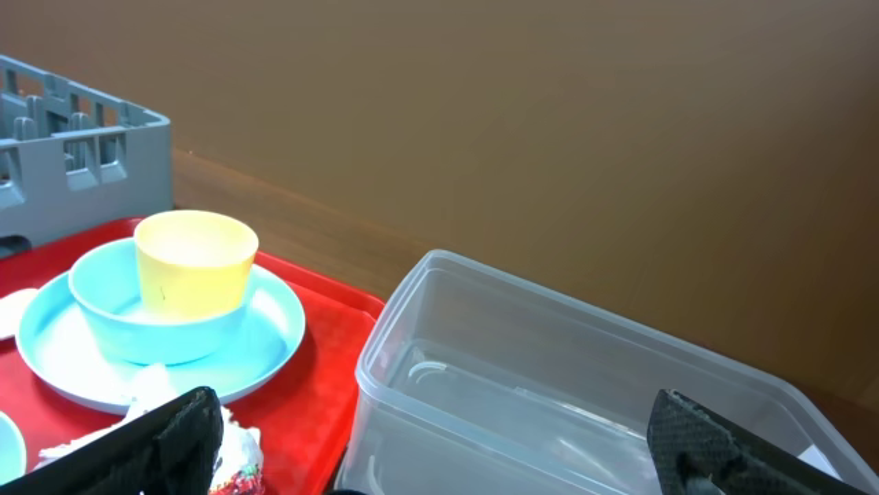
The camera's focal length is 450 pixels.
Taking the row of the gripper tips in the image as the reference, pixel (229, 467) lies below it.
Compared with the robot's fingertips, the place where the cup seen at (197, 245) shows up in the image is higher.
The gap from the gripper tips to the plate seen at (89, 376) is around 11 inches.
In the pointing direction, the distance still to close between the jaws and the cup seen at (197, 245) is 8 inches.
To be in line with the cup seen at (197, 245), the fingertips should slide 6 inches to the left.
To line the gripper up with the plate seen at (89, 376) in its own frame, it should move 9 inches to the left and 5 inches down.
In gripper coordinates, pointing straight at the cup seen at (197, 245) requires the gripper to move down.
